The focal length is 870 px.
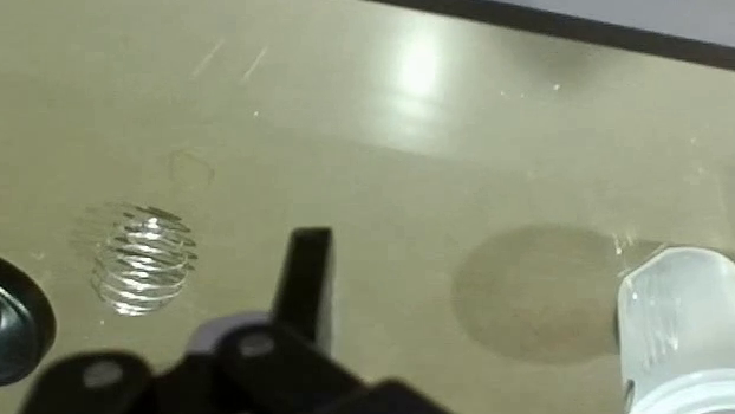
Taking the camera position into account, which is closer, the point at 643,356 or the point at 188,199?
the point at 643,356

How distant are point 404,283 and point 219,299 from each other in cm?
11.6

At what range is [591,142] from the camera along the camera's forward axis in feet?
1.464

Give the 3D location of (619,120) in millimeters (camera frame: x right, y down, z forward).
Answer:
(129, -45, 437)

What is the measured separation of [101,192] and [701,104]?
1.096 ft

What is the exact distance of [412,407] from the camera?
96 millimetres

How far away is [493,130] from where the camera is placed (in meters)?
0.451

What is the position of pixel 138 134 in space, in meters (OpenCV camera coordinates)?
(-0.126, -0.041, 0.485)

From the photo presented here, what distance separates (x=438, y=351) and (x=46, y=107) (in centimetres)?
26.7

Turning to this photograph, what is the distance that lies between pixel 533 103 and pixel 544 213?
0.066m

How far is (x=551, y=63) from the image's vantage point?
1.405ft

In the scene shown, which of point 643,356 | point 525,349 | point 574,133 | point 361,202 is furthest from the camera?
point 525,349

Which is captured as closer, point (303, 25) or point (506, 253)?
point (303, 25)

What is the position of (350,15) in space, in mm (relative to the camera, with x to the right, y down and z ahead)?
(-8, -96, 432)

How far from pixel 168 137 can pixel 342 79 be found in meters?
0.106

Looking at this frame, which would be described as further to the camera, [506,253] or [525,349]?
[525,349]

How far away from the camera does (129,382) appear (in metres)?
0.108

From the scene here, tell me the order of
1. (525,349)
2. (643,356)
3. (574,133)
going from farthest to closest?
(525,349), (574,133), (643,356)

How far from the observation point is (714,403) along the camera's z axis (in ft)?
1.168

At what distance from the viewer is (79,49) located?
464 millimetres

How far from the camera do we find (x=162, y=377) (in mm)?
118

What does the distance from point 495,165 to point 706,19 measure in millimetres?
157

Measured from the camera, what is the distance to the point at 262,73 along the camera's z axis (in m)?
0.455
